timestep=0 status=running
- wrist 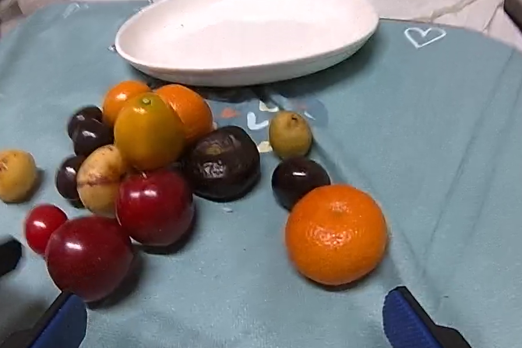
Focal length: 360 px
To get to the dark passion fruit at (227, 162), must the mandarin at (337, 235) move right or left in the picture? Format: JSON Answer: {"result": "left"}
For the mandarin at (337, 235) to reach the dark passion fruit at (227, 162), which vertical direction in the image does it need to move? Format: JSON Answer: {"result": "up"}
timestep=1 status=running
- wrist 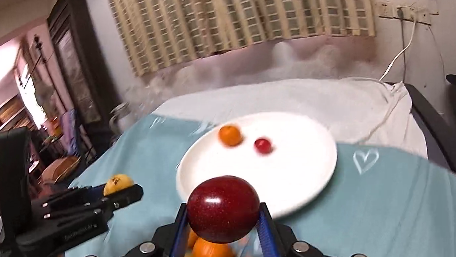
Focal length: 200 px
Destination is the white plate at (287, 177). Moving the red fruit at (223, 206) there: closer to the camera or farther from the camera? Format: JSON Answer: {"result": "farther"}
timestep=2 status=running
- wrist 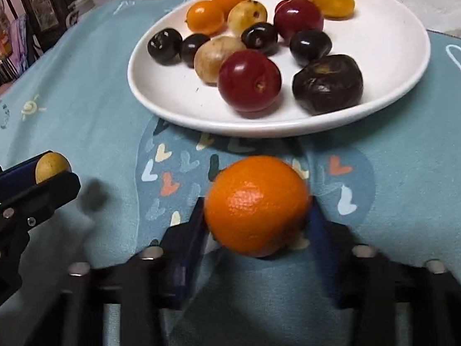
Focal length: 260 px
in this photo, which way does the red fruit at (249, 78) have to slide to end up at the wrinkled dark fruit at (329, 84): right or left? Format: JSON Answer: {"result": "right"}
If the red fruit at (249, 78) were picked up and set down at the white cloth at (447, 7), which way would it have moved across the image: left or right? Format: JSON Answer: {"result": "right"}
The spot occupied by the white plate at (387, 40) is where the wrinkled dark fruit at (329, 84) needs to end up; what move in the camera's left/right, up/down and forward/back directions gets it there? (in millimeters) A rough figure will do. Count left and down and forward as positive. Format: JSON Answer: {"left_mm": -71, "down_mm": -53, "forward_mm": 51}
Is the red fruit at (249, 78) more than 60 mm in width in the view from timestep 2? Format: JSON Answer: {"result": false}
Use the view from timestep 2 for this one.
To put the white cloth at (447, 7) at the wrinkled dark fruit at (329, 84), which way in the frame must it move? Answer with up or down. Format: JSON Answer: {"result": "down"}
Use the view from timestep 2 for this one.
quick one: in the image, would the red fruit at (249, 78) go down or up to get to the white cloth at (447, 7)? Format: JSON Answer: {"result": "up"}
